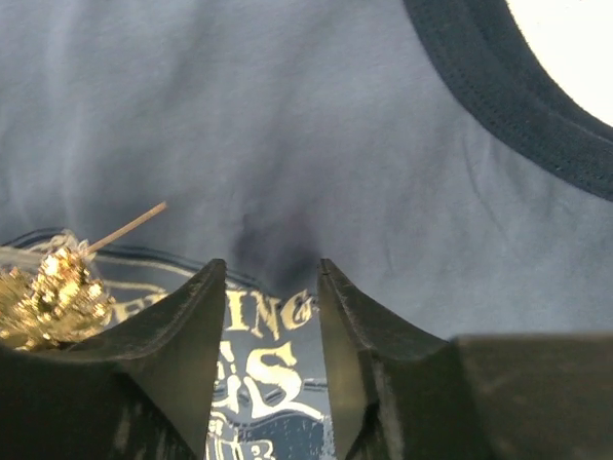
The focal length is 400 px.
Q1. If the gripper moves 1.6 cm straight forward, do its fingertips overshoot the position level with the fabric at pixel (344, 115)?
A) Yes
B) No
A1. B

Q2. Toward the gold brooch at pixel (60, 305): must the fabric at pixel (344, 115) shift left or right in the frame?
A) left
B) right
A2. A

